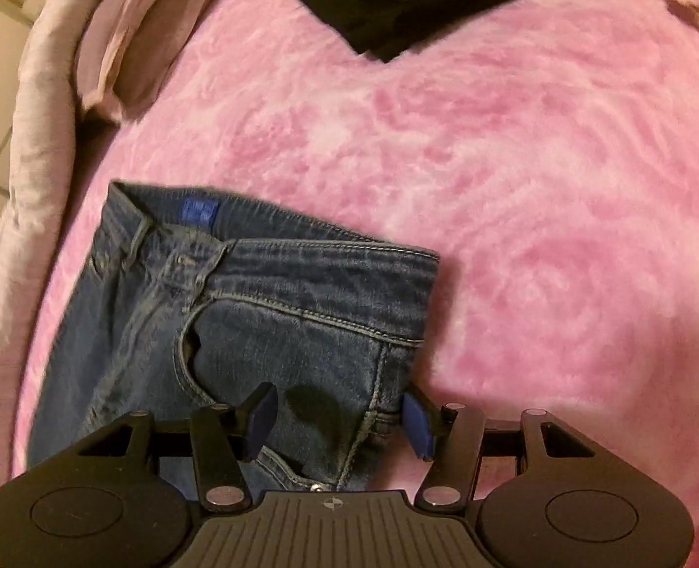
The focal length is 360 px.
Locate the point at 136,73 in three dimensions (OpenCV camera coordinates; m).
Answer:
(-0.359, -0.371, 0.475)

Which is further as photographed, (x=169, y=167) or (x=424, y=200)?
(x=169, y=167)

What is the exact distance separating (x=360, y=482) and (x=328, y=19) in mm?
295

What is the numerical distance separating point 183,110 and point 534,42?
36.5 cm

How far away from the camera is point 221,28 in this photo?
39.4 centimetres

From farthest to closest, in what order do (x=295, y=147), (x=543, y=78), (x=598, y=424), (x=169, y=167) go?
1. (x=169, y=167)
2. (x=295, y=147)
3. (x=543, y=78)
4. (x=598, y=424)

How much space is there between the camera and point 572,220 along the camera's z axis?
5.24 inches

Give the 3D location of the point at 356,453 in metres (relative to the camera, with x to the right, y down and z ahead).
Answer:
(0.003, 0.064, 0.127)

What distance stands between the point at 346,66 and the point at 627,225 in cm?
21.4

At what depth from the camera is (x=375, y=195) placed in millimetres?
188

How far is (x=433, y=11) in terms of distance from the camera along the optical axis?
0.630 feet

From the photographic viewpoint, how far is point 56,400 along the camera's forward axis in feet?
1.067

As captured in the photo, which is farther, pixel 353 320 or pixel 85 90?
pixel 85 90

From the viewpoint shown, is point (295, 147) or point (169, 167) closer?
point (295, 147)

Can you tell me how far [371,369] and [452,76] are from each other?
17.2 cm

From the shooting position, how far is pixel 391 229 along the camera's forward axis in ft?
0.579

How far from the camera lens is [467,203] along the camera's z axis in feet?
0.526

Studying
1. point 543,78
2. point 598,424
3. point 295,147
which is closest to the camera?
point 598,424

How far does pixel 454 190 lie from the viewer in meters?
0.166

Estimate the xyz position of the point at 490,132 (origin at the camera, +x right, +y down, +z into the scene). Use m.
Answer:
(0.072, -0.077, 0.165)

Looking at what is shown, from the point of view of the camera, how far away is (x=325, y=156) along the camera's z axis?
0.217m

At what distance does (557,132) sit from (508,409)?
12.9cm

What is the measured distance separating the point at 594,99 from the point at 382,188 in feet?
0.420
